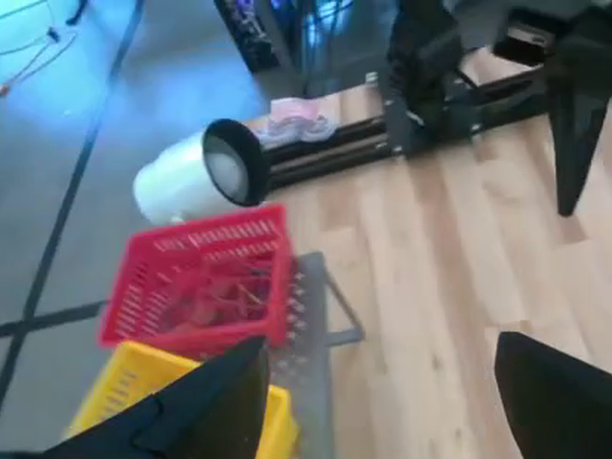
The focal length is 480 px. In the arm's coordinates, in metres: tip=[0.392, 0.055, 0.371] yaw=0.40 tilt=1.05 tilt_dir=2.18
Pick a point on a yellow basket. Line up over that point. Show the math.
Yellow basket: at (142, 369)
Where the gripper would land: below the image
Offset right in the image ≈ -0.236 m
Offset up in the image ≈ 0.114 m
Image right, in the arm's axes = (cos(yaw), sin(yaw)) = (cos(0.40), sin(0.40)) = (0.921, 0.389)
Image up, in the arm's axes = (-sin(yaw), cos(yaw)) = (-0.389, 0.921)
Move = offset right · image right + offset up · image up = -0.236 · (0.921, 0.389) + 0.114 · (-0.389, 0.921) = (-0.262, 0.013) m
Target = tip + move = (0.392, 0.055) + (-0.262, 0.013) = (0.130, 0.068) m
Length of the move = √((-0.262)² + 0.013²) = 0.262 m
Lined up before the move (within 0.02 m)? 0.262 ≥ 0.02, so no
